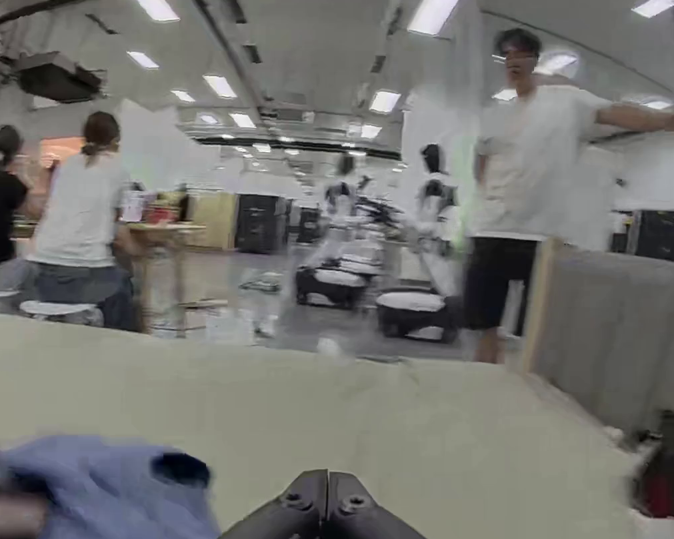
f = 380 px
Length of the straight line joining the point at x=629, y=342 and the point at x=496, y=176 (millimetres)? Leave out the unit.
978
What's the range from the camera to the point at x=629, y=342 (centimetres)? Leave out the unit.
57.1
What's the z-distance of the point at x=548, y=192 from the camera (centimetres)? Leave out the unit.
124.9
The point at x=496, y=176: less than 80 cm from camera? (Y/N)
N
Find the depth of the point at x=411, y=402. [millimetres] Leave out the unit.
694
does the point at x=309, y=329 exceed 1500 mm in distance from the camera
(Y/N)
Y
